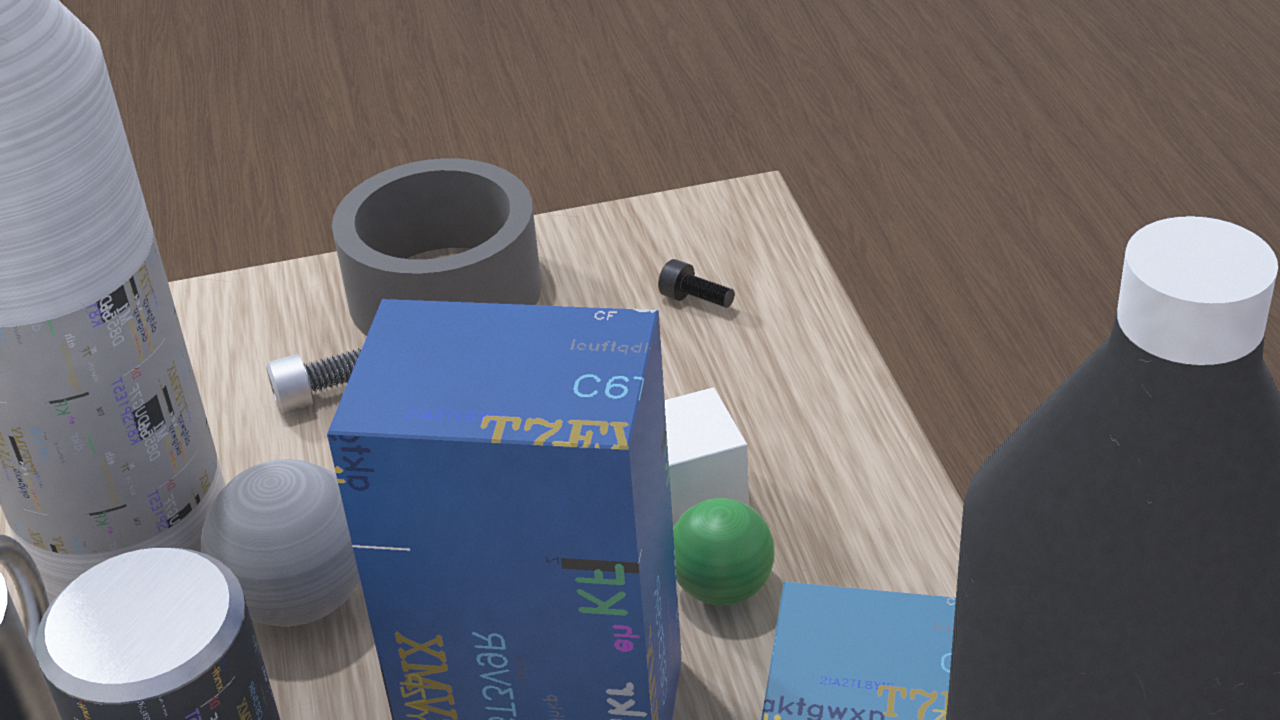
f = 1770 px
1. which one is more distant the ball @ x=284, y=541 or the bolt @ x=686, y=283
the bolt
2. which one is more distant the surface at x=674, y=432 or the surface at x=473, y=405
the surface at x=674, y=432
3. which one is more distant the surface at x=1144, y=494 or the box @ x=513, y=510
the box @ x=513, y=510
